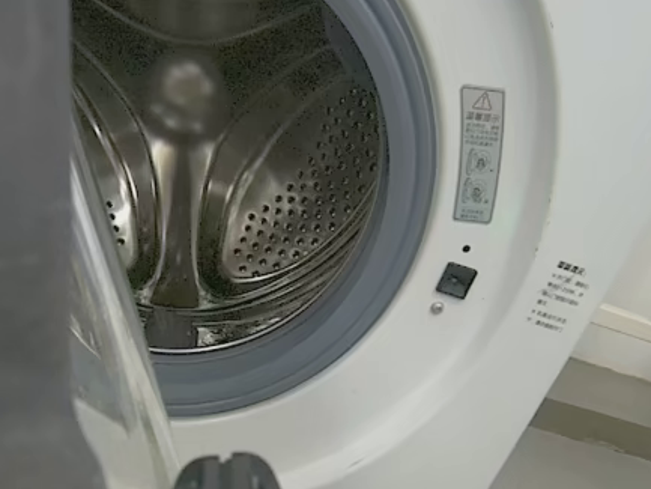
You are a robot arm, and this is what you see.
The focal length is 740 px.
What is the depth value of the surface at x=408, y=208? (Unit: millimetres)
447 millimetres or so.
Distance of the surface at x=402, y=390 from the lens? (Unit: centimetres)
About 49.5 centimetres.
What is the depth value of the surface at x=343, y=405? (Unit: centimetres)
Its depth is about 49.7 centimetres.
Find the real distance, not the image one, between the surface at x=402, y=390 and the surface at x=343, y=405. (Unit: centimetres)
Looks like 4.0 centimetres.
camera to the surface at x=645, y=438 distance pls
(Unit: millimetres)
About 1327 millimetres.
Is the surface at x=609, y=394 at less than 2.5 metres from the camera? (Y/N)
Y
